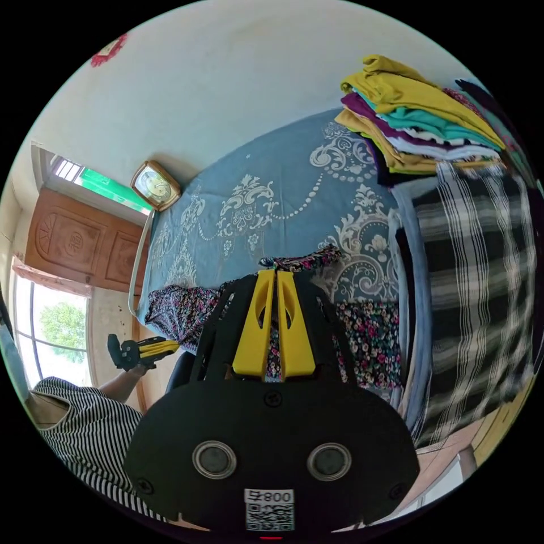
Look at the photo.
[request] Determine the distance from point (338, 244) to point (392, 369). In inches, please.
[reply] 11 inches
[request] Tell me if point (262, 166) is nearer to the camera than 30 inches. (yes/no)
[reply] Yes
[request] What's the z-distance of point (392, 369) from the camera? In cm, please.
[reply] 21 centimetres
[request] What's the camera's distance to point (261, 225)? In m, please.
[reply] 0.48 metres
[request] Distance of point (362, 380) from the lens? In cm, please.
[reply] 25 centimetres
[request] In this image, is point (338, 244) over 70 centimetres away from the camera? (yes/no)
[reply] No
